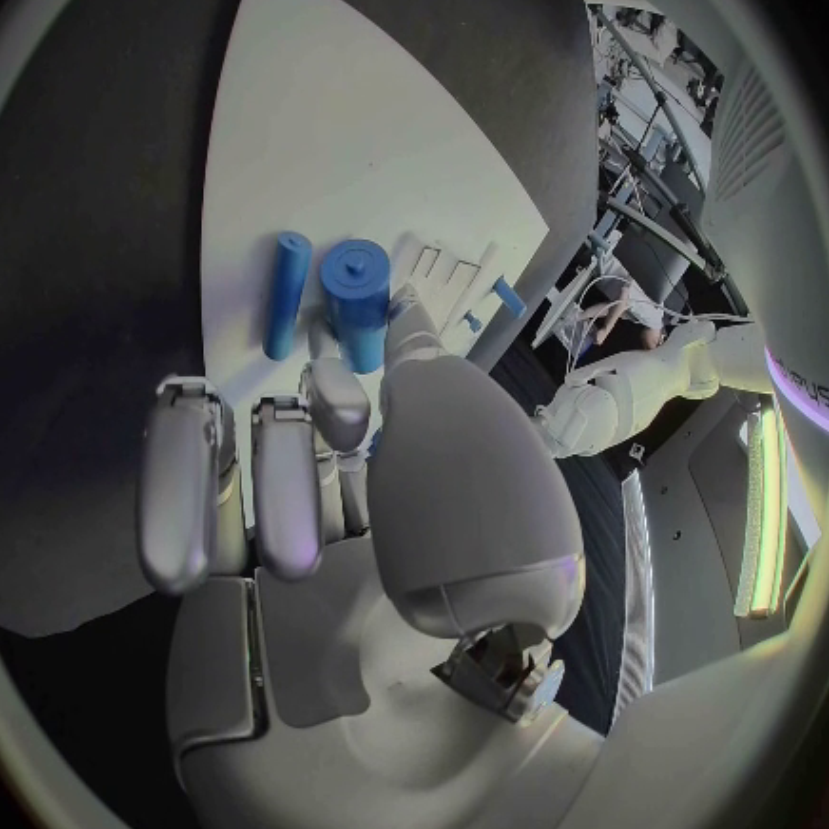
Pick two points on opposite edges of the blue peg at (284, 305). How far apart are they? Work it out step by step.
Actual span ≈ 4.9 cm
Endpoints: (275, 360), (297, 234)
Span in pixels = sqrt((297 - 275)^2 + (360 - 234)^2) = 128 px
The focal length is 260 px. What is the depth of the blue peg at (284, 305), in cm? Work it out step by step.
Distance = focal length * actual span / span in pixels = 260 * 4.9 / 128 = 10.0 cm
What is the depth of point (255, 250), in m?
0.091
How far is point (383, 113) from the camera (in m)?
0.083
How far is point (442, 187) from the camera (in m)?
0.130
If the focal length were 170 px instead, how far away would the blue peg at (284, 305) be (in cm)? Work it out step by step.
Distance = focal length * actual span / span in pixels = 170 * 4.9 / 128 = 6.5 cm
